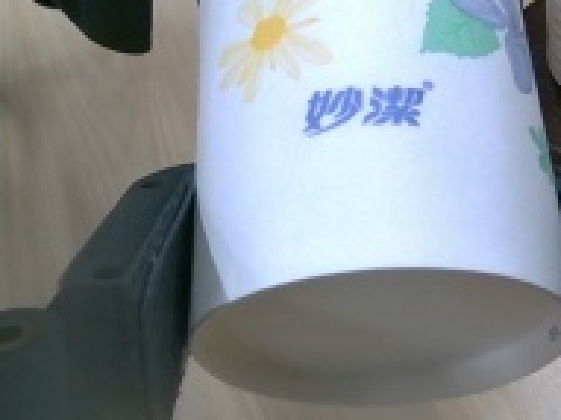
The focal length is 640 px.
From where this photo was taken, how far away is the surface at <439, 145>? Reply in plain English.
Roughly 7.0 cm from the viewpoint.
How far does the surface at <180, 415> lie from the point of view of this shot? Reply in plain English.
Roughly 19.6 cm.
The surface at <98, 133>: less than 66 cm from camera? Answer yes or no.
Yes
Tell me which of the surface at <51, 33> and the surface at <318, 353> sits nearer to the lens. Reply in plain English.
Pretty sure it's the surface at <318, 353>.
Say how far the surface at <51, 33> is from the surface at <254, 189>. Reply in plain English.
About 33.7 cm, straight-line.
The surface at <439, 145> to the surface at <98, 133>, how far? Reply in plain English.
It's about 25.0 cm.
